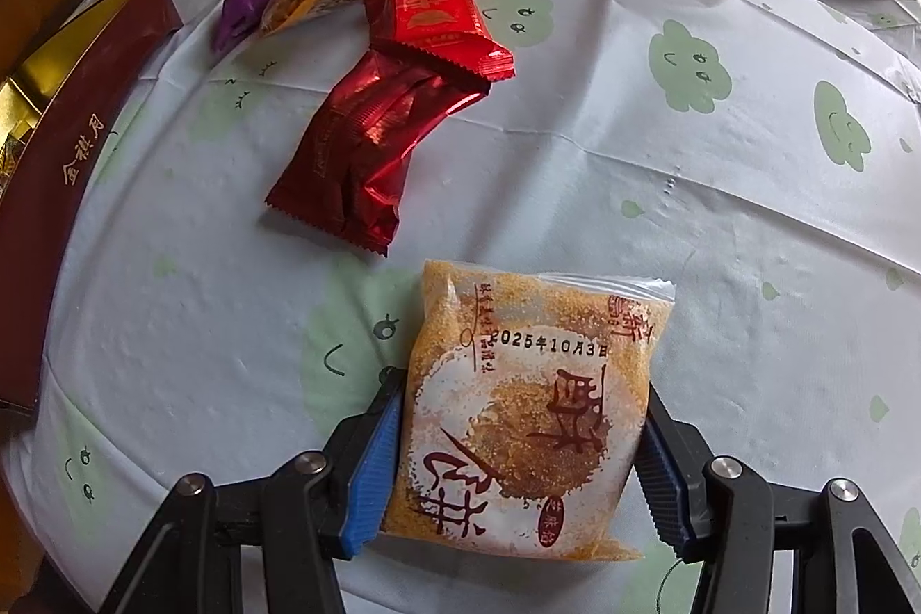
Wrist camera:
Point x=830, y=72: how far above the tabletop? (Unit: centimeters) About 0.0 cm
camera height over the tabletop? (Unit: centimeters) About 12.3 cm
